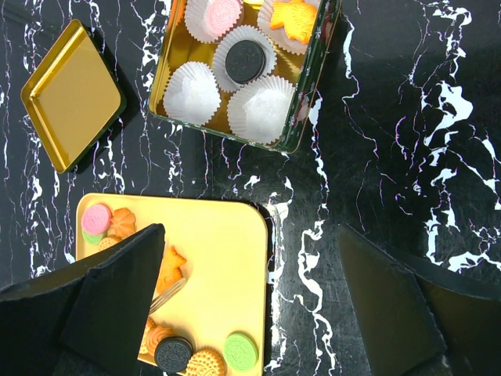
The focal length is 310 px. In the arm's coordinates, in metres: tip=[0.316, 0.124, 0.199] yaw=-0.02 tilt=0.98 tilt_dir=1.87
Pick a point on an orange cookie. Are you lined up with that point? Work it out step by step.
Orange cookie: pixel (124, 218)
Going straight down, the gripper lands at: (328, 215)
Error right in the picture ≈ -0.276 m
Error up in the picture ≈ -0.007 m
Picture right, in the arm's axes = (cos(yaw), sin(yaw)) = (cos(-0.02), sin(-0.02)) = (1.000, -0.020)
Picture up, in the arm's axes = (-sin(yaw), cos(yaw)) = (0.020, 1.000)
Move = error right × picture right + error up × picture up = -0.276 × (1.000, -0.020) + (-0.007) × (0.020, 1.000) = (-0.276, -0.001) m
Target = tip + move = (0.316, 0.124) + (-0.276, -0.001) = (0.040, 0.123) m
Distance to move = √((-0.276)² + (-0.001)²) = 0.276 m
Lined up (within 0.02 m)? 0.276 ≥ 0.02, so no
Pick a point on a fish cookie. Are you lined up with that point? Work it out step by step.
Fish cookie: pixel (294, 16)
Going straight down, the gripper lands at: (328, 215)
Error right in the picture ≈ -0.022 m
Error up in the picture ≈ 0.200 m
Picture right, in the arm's axes = (cos(yaw), sin(yaw)) = (cos(-0.02), sin(-0.02)) = (1.000, -0.020)
Picture up, in the arm's axes = (-sin(yaw), cos(yaw)) = (0.020, 1.000)
Move = error right × picture right + error up × picture up = -0.022 × (1.000, -0.020) + 0.200 × (0.020, 1.000) = (-0.018, 0.200) m
Target = tip + move = (0.316, 0.124) + (-0.018, 0.200) = (0.298, 0.324) m
Distance to move = √((-0.018)² + 0.200²) = 0.201 m
Lined up (within 0.02 m)? 0.201 ≥ 0.02, so no
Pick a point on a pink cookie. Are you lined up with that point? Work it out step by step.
Pink cookie: pixel (96, 218)
Going straight down, the gripper lands at: (328, 215)
Error right in the picture ≈ -0.324 m
Error up in the picture ≈ -0.006 m
Picture right, in the arm's axes = (cos(yaw), sin(yaw)) = (cos(-0.02), sin(-0.02)) = (1.000, -0.020)
Picture up, in the arm's axes = (-sin(yaw), cos(yaw)) = (0.020, 1.000)
Move = error right × picture right + error up × picture up = -0.324 × (1.000, -0.020) + (-0.006) × (0.020, 1.000) = (-0.324, 0.000) m
Target = tip + move = (0.316, 0.124) + (-0.324, 0.000) = (-0.008, 0.124) m
Distance to move = √((-0.324)² + 0.000²) = 0.324 m
Lined up (within 0.02 m)? 0.324 ≥ 0.02, so no
